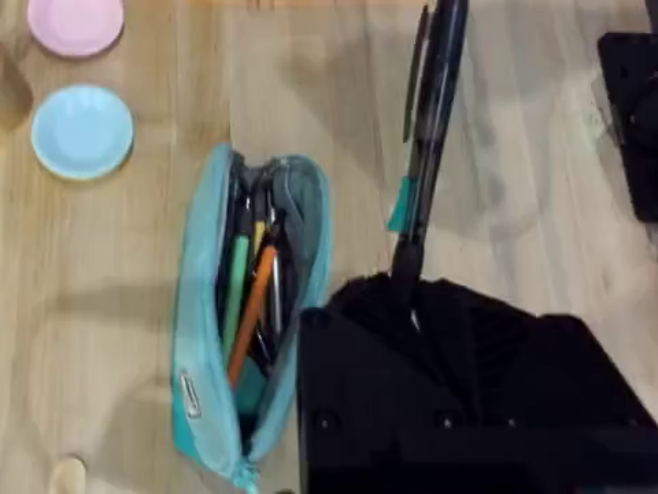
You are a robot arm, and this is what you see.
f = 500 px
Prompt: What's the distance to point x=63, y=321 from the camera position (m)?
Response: Around 0.371 m.

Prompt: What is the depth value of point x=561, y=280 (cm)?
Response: Around 46.9 cm.

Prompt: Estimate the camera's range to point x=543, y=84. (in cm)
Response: Around 51.7 cm.

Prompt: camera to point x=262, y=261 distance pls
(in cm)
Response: Around 37.4 cm.

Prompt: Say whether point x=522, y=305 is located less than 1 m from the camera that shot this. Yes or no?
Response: Yes.

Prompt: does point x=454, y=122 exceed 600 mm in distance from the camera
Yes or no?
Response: No.

